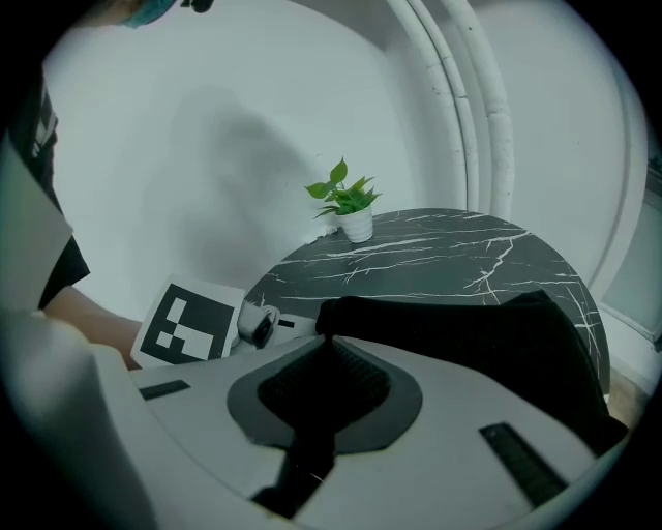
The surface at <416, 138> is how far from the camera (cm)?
around 62.2 cm
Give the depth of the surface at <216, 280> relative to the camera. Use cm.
around 47.5 cm
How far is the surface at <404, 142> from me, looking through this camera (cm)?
around 64.1 cm
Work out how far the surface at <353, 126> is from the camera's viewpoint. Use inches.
around 20.2 in
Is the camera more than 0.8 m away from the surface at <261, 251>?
no
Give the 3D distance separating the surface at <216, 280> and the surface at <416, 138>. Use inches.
around 43.6 in
